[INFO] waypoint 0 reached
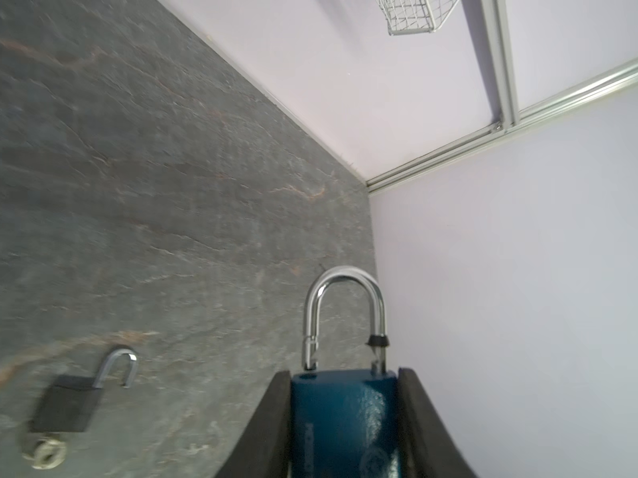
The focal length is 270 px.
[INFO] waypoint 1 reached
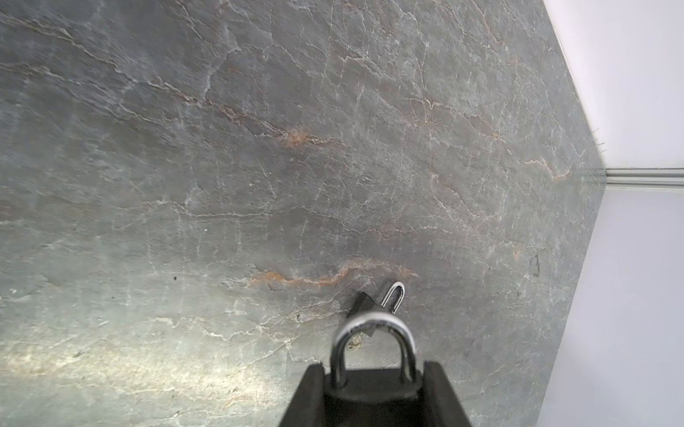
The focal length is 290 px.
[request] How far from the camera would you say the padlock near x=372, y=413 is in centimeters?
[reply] 7.7 cm
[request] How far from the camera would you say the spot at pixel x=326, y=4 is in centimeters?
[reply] 22.2 cm
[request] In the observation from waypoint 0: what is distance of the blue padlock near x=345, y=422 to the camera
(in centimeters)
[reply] 7.4 cm
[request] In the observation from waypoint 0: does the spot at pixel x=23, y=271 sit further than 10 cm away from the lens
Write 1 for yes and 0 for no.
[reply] 1
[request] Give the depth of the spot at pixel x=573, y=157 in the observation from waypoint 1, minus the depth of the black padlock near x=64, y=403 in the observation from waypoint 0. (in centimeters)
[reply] 27.8 cm
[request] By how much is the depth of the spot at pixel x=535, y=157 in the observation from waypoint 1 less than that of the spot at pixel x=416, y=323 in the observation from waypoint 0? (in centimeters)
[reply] 22.6 cm
